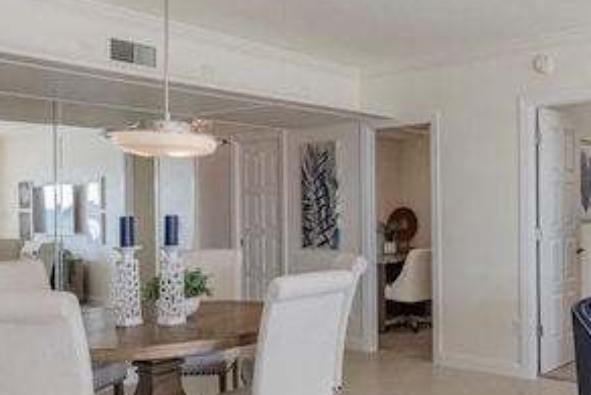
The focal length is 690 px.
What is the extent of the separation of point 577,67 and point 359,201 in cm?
216

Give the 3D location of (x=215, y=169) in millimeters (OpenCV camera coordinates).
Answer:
(-789, -271, 7335)

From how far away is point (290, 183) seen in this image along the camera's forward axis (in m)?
6.62

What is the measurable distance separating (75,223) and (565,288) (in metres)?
3.78

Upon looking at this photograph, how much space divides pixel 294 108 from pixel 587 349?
2.91 meters

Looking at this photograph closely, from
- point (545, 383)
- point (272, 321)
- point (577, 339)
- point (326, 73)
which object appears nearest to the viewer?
point (272, 321)

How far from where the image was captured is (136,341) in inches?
108

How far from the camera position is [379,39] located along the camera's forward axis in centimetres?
507

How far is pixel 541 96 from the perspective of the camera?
4880mm

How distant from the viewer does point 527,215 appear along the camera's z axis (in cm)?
492

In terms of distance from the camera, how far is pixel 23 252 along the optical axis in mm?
4955

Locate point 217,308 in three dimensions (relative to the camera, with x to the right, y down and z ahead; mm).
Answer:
(-399, 591, 3663)

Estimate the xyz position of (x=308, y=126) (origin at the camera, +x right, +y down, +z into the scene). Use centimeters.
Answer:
(14, -62, 631)

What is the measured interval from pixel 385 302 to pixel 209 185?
2306 mm

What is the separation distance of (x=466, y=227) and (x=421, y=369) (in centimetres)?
120

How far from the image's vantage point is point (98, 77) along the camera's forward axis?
4.16m

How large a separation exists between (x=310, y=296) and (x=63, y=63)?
2052 millimetres

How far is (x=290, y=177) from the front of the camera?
6.62 m

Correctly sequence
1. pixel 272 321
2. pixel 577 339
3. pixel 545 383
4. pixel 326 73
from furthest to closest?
pixel 326 73 > pixel 545 383 > pixel 577 339 > pixel 272 321

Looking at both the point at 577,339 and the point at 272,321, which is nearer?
the point at 272,321

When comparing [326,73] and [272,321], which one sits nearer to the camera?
[272,321]

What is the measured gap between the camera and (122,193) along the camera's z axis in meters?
5.77

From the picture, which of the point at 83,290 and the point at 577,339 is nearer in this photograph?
the point at 577,339
